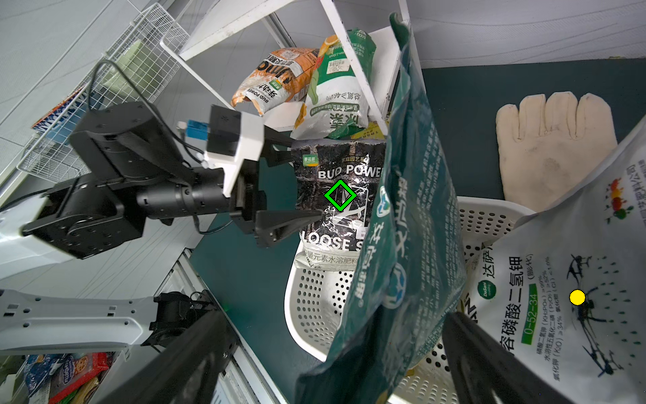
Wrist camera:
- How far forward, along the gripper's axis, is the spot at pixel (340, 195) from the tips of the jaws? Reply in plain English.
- 0.194 m from the fingertips.
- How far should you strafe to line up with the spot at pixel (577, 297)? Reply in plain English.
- Estimate: 0.180 m to the right.
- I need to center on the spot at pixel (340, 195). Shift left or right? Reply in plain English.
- That's right.
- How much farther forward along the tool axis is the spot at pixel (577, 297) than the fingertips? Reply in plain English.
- 0.056 m forward.
